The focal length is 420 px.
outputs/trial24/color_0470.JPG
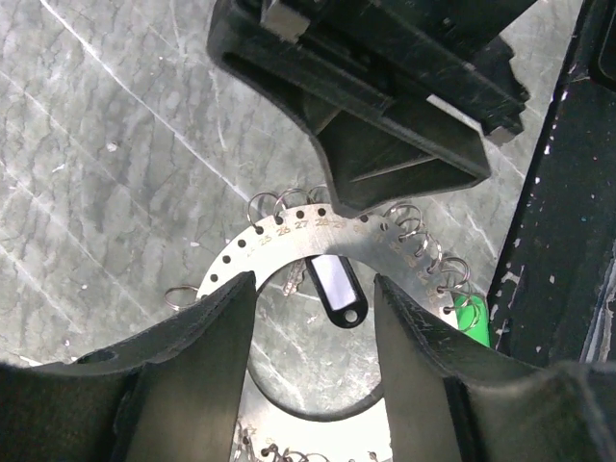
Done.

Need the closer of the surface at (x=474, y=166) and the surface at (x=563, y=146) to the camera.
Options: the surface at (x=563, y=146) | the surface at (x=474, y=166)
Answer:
the surface at (x=474, y=166)
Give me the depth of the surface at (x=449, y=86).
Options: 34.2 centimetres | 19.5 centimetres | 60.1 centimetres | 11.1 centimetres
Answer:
11.1 centimetres
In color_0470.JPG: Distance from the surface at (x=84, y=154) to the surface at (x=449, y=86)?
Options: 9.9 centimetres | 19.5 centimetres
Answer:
19.5 centimetres
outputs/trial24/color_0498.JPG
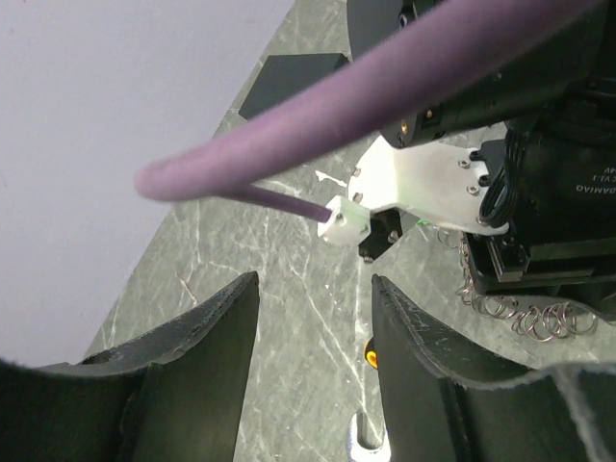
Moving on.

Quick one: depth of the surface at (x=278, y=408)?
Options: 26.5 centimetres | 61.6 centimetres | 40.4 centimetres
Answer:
40.4 centimetres
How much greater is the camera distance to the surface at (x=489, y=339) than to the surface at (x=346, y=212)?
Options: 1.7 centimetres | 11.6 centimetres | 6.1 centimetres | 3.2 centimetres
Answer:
11.6 centimetres
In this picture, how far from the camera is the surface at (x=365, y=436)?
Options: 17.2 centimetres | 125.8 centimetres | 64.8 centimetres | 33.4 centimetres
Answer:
33.4 centimetres
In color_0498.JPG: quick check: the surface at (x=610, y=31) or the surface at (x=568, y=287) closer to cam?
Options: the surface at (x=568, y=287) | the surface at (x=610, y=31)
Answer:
the surface at (x=610, y=31)
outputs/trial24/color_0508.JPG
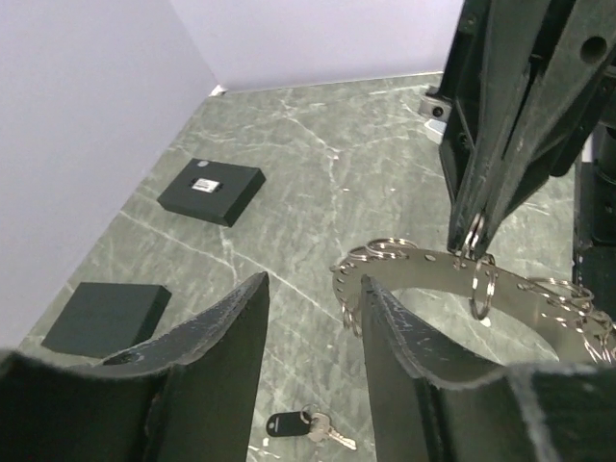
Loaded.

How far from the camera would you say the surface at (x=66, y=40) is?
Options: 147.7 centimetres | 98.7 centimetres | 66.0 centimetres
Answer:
66.0 centimetres
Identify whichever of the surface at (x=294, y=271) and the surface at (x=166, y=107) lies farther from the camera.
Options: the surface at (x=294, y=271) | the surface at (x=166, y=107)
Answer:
the surface at (x=166, y=107)
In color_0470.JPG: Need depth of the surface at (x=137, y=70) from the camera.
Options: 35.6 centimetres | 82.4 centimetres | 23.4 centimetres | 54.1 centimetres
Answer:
23.4 centimetres
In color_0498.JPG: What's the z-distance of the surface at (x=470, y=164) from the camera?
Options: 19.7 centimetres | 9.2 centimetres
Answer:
19.7 centimetres
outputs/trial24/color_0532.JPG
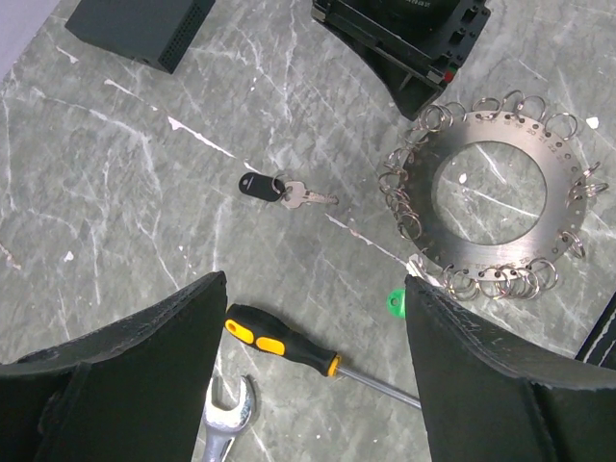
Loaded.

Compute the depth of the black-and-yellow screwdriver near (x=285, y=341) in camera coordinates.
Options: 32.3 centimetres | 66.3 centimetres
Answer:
32.3 centimetres
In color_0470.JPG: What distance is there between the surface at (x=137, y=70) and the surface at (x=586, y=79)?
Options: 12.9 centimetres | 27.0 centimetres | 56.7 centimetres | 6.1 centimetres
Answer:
27.0 centimetres
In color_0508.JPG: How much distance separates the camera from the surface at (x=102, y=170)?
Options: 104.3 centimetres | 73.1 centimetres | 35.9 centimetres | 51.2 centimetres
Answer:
73.1 centimetres
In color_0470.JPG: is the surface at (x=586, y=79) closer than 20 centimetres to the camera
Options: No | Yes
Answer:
No
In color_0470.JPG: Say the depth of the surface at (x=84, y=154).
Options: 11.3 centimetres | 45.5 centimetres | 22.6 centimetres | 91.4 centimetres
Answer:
22.6 centimetres
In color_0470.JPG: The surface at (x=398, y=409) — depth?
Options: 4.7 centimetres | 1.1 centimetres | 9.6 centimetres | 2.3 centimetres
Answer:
9.6 centimetres
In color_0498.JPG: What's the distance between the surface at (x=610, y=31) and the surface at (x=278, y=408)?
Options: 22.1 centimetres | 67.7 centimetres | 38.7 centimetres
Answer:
38.7 centimetres
